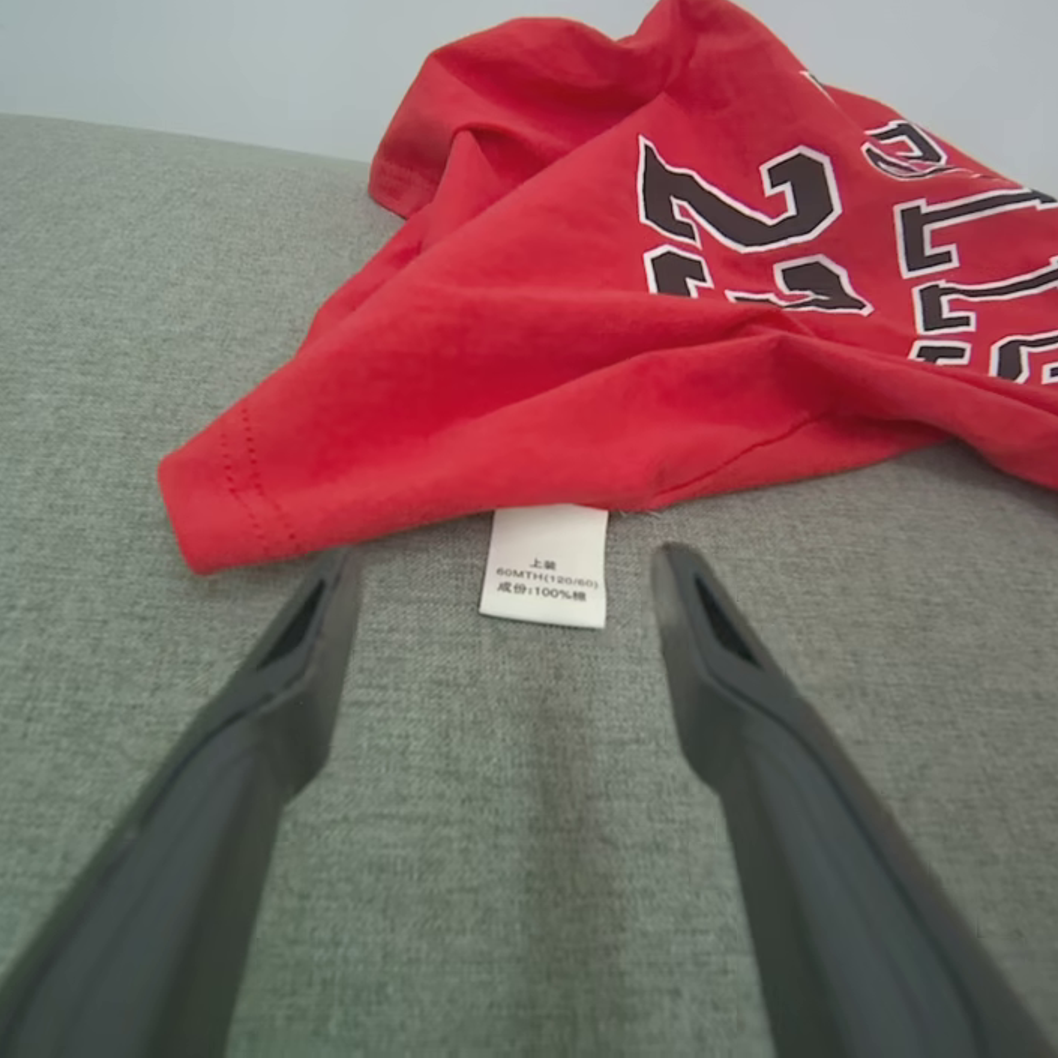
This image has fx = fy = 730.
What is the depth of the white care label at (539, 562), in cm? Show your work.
Real size: about 2.4 cm
Opposite edges: (489, 557), (603, 570)
Size in the image = sqrt((603 - 489)^2 + (570 - 557)^2) = 115 px
Depth = focal length * real size / size in the image = 730 * 2.4 / 115 = 15.2 cm
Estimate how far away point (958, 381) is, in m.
0.184
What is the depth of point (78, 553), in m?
0.138
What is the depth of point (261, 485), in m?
0.135
